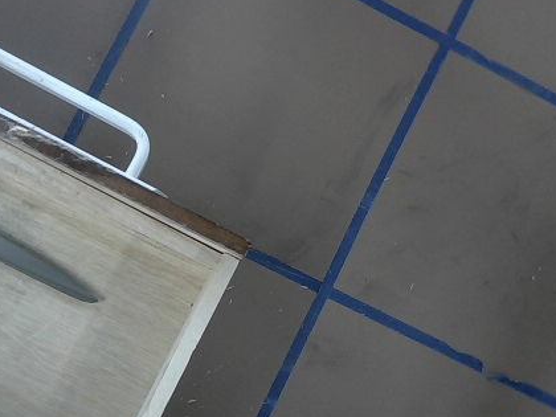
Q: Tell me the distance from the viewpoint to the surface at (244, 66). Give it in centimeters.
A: approx. 51.5cm
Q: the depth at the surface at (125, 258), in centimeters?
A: approx. 38.1cm
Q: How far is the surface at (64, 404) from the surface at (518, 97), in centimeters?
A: approx. 43.9cm
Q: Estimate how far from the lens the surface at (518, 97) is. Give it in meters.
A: approx. 0.546m
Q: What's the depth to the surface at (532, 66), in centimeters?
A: approx. 54.8cm
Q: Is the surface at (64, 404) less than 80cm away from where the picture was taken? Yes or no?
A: yes
